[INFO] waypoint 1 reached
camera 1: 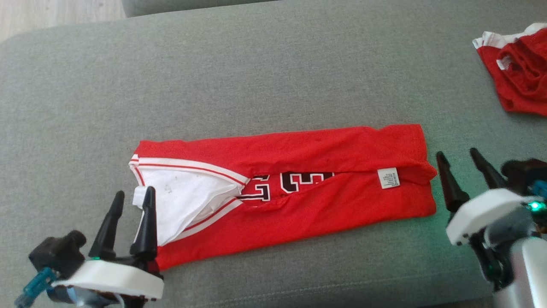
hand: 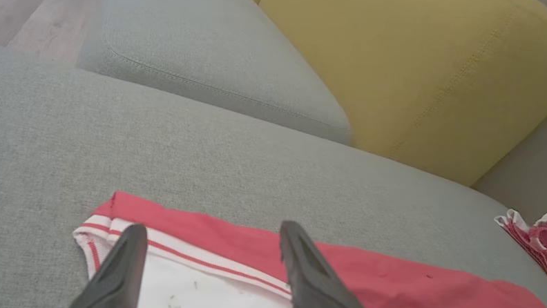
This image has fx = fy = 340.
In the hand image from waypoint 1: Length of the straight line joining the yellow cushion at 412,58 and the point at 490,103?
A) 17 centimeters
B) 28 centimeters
A) 17 centimeters
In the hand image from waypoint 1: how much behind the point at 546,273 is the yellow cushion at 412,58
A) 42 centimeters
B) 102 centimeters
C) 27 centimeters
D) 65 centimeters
C) 27 centimeters
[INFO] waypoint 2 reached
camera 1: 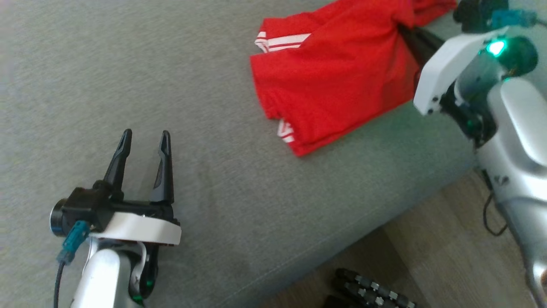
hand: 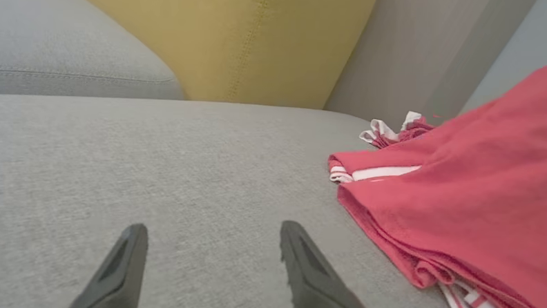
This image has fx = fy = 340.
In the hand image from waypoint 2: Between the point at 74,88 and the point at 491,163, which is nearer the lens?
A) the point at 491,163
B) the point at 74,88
A) the point at 491,163
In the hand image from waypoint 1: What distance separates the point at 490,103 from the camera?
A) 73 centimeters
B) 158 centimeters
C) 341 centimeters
A) 73 centimeters
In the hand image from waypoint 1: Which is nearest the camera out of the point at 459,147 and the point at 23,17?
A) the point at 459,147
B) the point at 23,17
A) the point at 459,147
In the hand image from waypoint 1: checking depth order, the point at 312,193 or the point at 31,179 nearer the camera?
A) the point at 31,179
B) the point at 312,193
A) the point at 31,179
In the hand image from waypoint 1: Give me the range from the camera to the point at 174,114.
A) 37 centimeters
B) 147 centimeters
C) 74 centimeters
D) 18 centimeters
A) 37 centimeters
